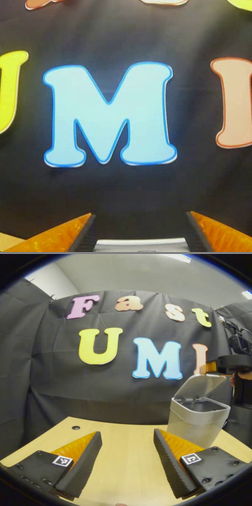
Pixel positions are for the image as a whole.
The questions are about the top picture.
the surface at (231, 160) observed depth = 20 in
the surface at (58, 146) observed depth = 20 in
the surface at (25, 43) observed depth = 21 in
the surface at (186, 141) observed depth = 20 in
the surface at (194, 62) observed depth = 20 in
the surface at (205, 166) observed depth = 20 in
